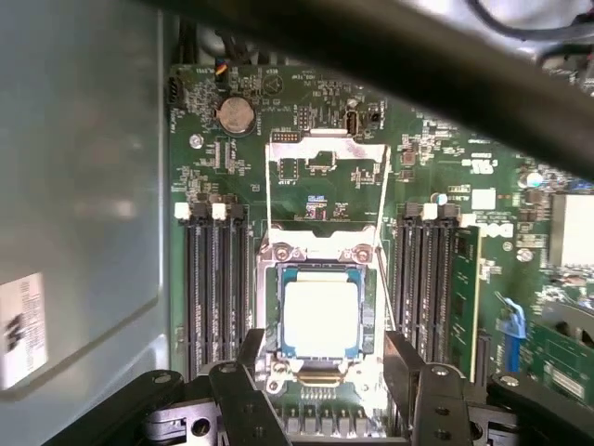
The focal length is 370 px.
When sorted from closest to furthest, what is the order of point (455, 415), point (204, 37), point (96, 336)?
point (455, 415) → point (96, 336) → point (204, 37)

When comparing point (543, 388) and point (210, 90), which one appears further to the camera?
point (210, 90)

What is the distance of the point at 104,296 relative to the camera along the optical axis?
0.152 metres

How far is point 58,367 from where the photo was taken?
122 millimetres

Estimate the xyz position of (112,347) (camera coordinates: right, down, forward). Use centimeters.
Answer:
(-8.1, 5.3, 15.9)

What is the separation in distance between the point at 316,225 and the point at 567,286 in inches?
6.13

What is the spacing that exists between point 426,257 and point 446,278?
0.69 inches

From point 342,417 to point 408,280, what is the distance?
0.305 ft

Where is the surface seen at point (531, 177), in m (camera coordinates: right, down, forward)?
(0.137, -0.030, 0.213)

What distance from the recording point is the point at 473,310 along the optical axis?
0.188 m

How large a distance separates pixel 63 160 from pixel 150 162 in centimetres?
7.9

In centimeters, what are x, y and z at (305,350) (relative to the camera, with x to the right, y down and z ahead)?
(0.5, 7.3, 21.6)

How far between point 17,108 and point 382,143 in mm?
167

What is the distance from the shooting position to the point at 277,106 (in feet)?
0.697

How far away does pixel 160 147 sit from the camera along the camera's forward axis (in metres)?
0.209

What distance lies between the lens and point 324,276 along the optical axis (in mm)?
213

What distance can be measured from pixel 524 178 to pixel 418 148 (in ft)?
0.216

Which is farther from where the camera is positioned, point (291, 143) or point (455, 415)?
point (291, 143)

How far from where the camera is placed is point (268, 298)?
8.64 inches

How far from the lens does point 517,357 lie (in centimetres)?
21.1

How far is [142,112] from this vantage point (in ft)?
0.610

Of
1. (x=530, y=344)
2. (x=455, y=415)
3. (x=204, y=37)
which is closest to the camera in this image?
(x=455, y=415)

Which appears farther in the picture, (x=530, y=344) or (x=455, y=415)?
(x=530, y=344)
